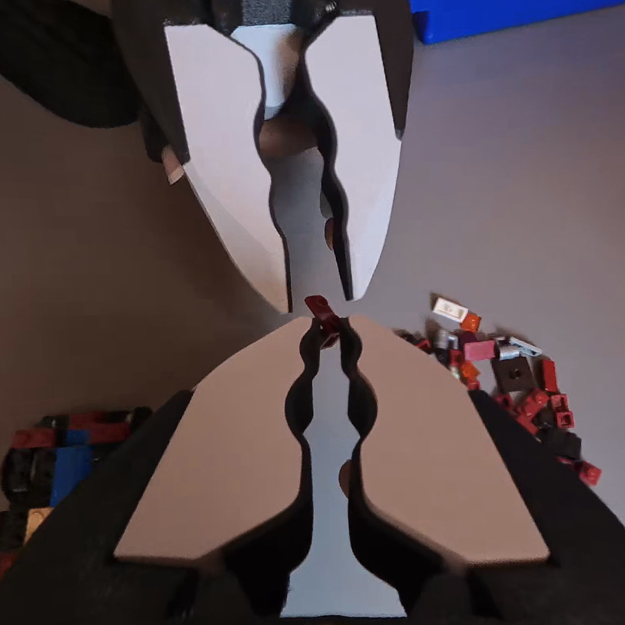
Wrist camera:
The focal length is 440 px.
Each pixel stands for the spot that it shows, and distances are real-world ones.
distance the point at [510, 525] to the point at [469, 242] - 20 centimetres
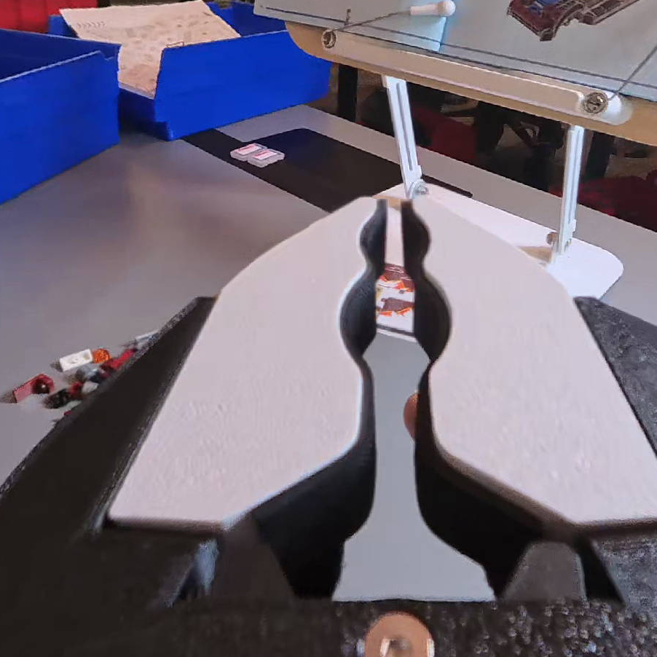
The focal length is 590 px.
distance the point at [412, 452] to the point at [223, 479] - 25 centimetres
